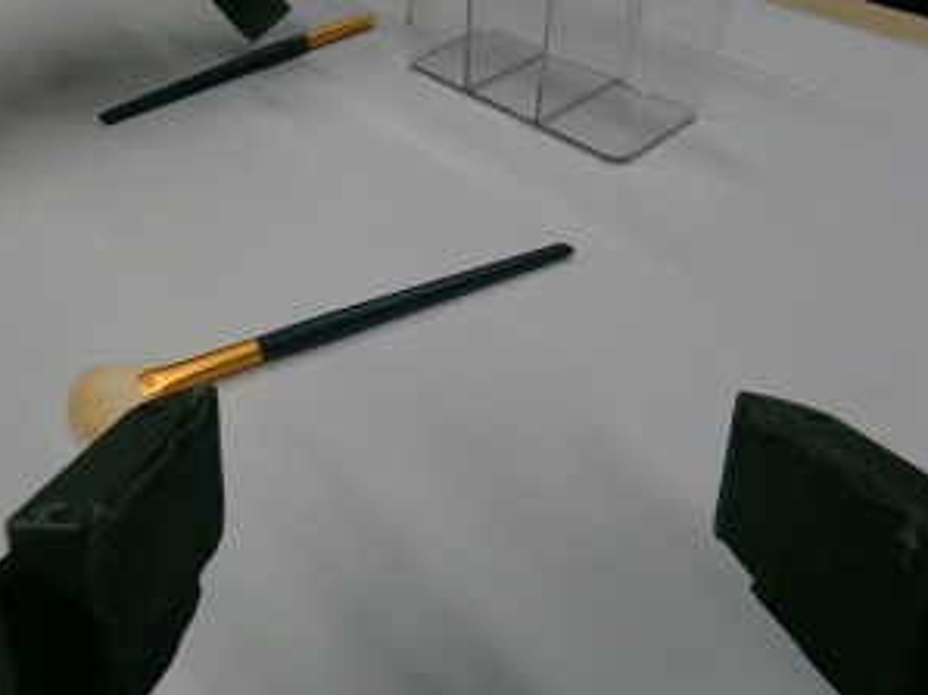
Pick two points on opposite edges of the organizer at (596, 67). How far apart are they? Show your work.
True span ≈ 11.1 cm
Edges: (446, 81), (705, 81)
Apparent span = 705 − 446 = 259 px
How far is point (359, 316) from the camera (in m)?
0.211
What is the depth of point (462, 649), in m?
0.147
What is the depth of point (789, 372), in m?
0.194
